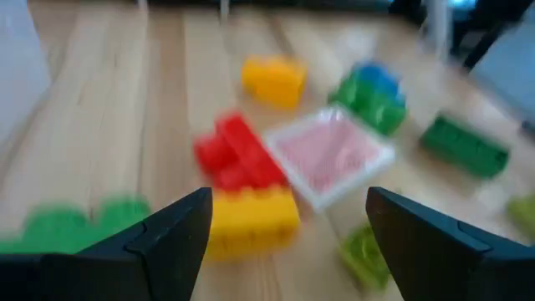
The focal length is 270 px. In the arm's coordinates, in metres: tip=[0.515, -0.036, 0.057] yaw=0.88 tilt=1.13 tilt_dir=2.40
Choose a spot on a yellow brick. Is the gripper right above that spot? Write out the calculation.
Yellow brick: at (252, 219)
Spot straight below the gripper: (275, 265)
Offset right in the picture: about -0.015 m
Offset up in the picture: about 0.009 m
Picture right, in the arm's axes = (cos(yaw), sin(yaw)) = (cos(0.88), sin(0.88)) = (0.637, 0.771)
Picture up, in the arm's axes = (-sin(yaw), cos(yaw)) = (-0.771, 0.637)
Move = offset right * picture right + offset up * picture up = -0.015 * (0.637, 0.771) + 0.009 * (-0.771, 0.637) = (-0.016, -0.006) m
Goal = tip + move = (0.515, -0.036) + (-0.016, -0.006) = (0.499, -0.042) m
Distance to move = sqrt((-0.016)^2 + (-0.006)^2) = 0.017 m
Lined up (within 0.02 m)? 0.017 < 0.02, so yes
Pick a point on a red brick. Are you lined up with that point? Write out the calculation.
Red brick: at (236, 155)
Spot straight below the gripper: (275, 265)
Offset right in the picture: about -0.028 m
Offset up in the picture: about 0.054 m
Picture right, in the arm's axes = (cos(yaw), sin(yaw)) = (cos(0.88), sin(0.88)) = (0.637, 0.771)
Picture up, in the arm's axes = (-sin(yaw), cos(yaw)) = (-0.771, 0.637)
Move = offset right * picture right + offset up * picture up = -0.028 * (0.637, 0.771) + 0.054 * (-0.771, 0.637) = (-0.059, 0.013) m
Goal = tip + move = (0.515, -0.036) + (-0.059, 0.013) = (0.456, -0.023) m
Distance to move = sqrt((-0.059)^2 + 0.013^2) = 0.060 m
Lined up (within 0.02 m)? 0.060 >= 0.02, so no
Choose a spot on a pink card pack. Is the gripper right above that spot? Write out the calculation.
Pink card pack: at (328, 155)
Spot straight below the gripper: (275, 265)
Offset right in the picture: about 0.037 m
Offset up in the picture: about 0.072 m
Picture right, in the arm's axes = (cos(yaw), sin(yaw)) = (cos(0.88), sin(0.88)) = (0.637, 0.771)
Picture up, in the arm's axes = (-sin(yaw), cos(yaw)) = (-0.771, 0.637)
Move = offset right * picture right + offset up * picture up = 0.037 * (0.637, 0.771) + 0.072 * (-0.771, 0.637) = (-0.032, 0.074) m
Goal = tip + move = (0.515, -0.036) + (-0.032, 0.074) = (0.483, 0.038) m
Distance to move = sqrt((-0.032)^2 + 0.074^2) = 0.081 m
Lined up (within 0.02 m)? 0.081 >= 0.02, so no
